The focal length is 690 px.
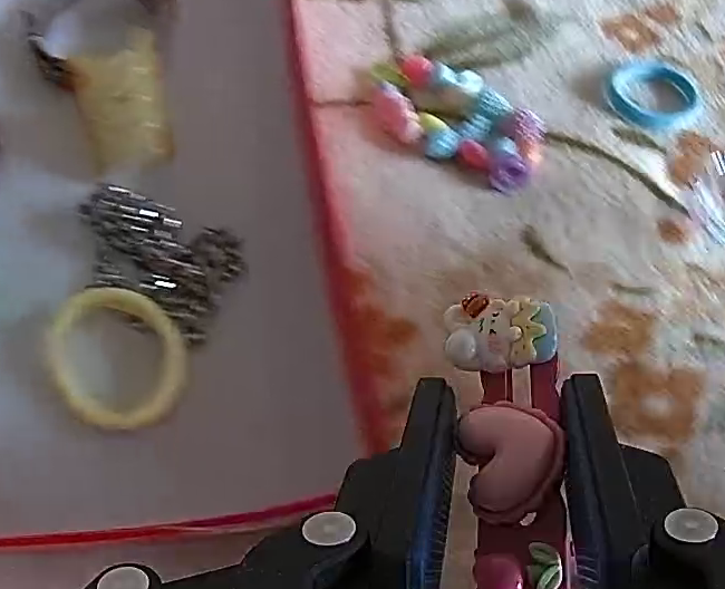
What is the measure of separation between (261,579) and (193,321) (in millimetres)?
115

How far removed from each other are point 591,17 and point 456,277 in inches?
5.98

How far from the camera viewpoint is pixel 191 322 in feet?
0.602

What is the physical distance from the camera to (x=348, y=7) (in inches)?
10.34

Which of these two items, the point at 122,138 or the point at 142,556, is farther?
the point at 122,138

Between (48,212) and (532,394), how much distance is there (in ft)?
0.513

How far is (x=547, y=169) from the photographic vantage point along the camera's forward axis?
0.222m

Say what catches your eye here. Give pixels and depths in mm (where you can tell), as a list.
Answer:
- blue hair tie (651, 96)
- pink cartoon hair clip (509, 463): 111 mm
- colourful bead bracelet (457, 118)
- pink-rimmed box (245, 128): 219 mm

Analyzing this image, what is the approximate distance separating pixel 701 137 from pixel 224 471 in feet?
0.679

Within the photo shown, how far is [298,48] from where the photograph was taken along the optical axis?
8.28 inches

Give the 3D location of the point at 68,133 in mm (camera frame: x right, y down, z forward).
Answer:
(-101, -50, 212)

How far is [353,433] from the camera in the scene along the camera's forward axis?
0.560 ft

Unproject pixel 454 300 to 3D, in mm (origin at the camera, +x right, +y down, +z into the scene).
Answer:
(26, 2, 193)

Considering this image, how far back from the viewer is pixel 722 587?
6.4 cm

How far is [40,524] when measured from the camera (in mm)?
154

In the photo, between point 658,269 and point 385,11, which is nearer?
point 658,269

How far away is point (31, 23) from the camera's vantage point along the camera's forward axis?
23.2 centimetres

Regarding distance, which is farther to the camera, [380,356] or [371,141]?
[371,141]
